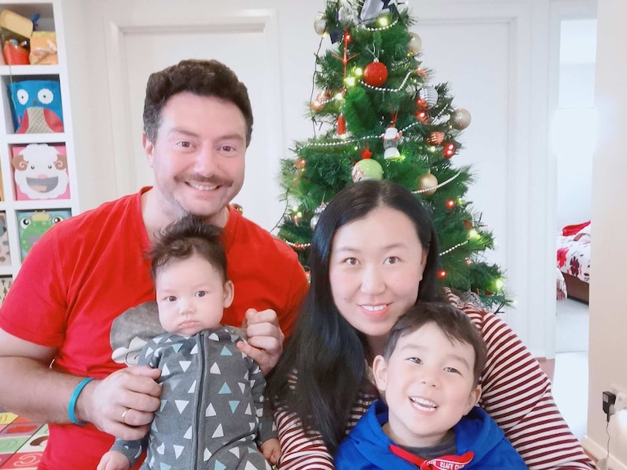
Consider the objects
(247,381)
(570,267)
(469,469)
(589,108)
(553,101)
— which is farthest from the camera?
(589,108)

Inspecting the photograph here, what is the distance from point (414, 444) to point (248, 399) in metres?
0.39

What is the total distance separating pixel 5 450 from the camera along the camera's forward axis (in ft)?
8.27

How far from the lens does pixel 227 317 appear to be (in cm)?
135

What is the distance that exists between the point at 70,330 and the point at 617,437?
2366mm

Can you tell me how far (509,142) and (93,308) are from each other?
3070 mm

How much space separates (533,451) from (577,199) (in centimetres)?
718

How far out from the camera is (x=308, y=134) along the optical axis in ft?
10.8

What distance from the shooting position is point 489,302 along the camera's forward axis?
2.05 metres

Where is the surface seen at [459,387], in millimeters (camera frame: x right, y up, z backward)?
(285, -298, -959)

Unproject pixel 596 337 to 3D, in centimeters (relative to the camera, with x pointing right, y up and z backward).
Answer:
(135, -49, -236)

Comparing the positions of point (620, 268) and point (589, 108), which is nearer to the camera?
point (620, 268)

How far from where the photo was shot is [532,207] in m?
3.48

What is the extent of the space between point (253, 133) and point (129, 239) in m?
2.16

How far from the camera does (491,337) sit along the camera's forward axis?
114 cm

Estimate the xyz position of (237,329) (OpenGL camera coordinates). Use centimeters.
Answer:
(-19, -24, -124)

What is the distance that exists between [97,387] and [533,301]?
3201mm

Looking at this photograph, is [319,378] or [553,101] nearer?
[319,378]

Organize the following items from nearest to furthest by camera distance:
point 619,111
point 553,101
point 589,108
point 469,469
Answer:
1. point 469,469
2. point 619,111
3. point 553,101
4. point 589,108

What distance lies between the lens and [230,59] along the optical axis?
3.27m

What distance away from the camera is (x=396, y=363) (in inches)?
39.8

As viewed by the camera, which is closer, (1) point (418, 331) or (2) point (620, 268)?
(1) point (418, 331)

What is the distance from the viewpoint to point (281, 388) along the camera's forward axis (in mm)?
1284
